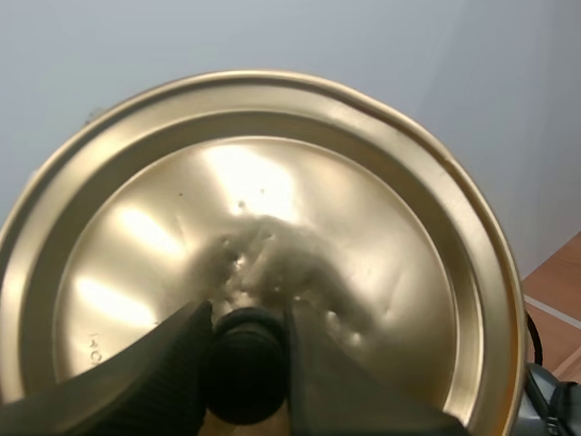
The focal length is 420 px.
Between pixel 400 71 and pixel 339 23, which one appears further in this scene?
pixel 400 71

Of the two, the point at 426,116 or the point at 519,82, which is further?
the point at 519,82

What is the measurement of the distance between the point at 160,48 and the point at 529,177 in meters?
0.577

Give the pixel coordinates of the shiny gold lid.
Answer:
(265, 205)

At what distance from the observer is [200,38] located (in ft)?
1.241

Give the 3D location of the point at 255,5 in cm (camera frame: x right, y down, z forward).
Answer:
(-3.3, -20.3, 39.2)

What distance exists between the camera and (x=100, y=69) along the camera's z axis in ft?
1.145

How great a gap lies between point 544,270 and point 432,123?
15.10 inches

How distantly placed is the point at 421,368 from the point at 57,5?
14.36 inches

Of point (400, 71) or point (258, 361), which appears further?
point (400, 71)

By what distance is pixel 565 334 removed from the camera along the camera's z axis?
0.609m

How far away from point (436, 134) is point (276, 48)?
9.84 inches

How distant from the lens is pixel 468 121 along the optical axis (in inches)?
22.05

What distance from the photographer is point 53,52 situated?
1.084 ft

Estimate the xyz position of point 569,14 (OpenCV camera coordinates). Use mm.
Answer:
(404, -295, 588)

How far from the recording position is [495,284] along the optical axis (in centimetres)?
13.6

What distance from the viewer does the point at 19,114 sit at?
332 millimetres

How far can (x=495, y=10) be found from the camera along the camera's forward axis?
0.526 meters
